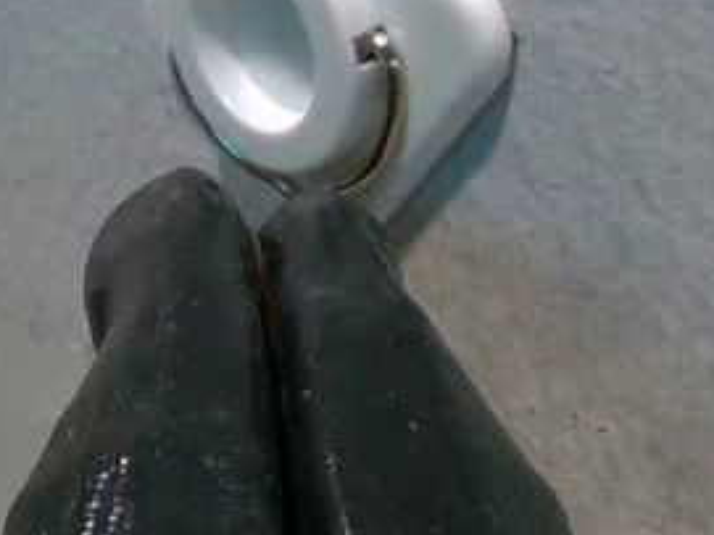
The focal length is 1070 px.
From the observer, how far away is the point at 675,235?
11.3 cm

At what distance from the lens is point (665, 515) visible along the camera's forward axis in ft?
0.436

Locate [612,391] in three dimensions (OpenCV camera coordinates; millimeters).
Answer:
(29, 14, 129)

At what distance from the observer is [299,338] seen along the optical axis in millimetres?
75

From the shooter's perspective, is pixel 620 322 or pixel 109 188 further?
pixel 109 188

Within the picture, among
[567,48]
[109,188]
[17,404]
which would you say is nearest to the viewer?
[567,48]

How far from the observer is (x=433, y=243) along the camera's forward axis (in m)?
0.138

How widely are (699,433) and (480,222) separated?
0.033 metres

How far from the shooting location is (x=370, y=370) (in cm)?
7.0

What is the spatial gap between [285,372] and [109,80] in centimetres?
11.8

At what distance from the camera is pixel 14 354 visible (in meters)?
0.272

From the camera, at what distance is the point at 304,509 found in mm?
63

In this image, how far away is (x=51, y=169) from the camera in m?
0.211

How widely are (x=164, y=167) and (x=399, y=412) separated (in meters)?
0.119

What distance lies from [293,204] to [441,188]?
0.031 m

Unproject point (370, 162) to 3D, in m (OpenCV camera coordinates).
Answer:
(0.001, -0.013, 0.130)

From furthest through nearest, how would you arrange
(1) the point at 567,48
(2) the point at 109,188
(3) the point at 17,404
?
(3) the point at 17,404, (2) the point at 109,188, (1) the point at 567,48

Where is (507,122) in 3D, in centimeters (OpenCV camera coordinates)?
(1.6, -1.6, 12.1)

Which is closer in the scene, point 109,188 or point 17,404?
point 109,188

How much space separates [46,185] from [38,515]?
0.165 m

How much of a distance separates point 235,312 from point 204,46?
7.0 centimetres

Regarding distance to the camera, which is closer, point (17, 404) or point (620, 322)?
point (620, 322)

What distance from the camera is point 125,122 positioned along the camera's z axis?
18.1 centimetres
